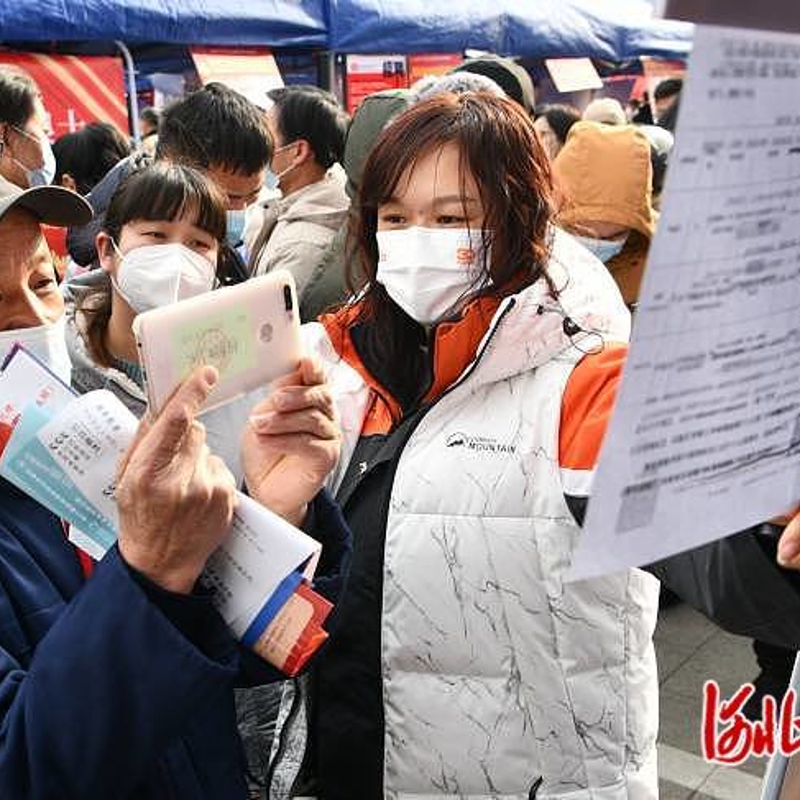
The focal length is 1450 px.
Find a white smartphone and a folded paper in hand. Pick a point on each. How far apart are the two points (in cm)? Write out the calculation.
White smartphone: at (222, 339), depth: about 110.8 cm
Folded paper in hand: at (84, 487), depth: about 116.8 cm
Offset in the image plane: about 16.5 cm
Depth offset = 116.8 - 110.8 = 6.0 cm
Total distance = sqrt(offset in the image plane^2 + depth offset^2) = sqrt(16.5^2 + 6.0^2) = 17.6 cm
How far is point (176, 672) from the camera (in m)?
1.075
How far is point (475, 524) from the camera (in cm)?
137.4
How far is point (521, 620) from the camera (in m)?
1.366
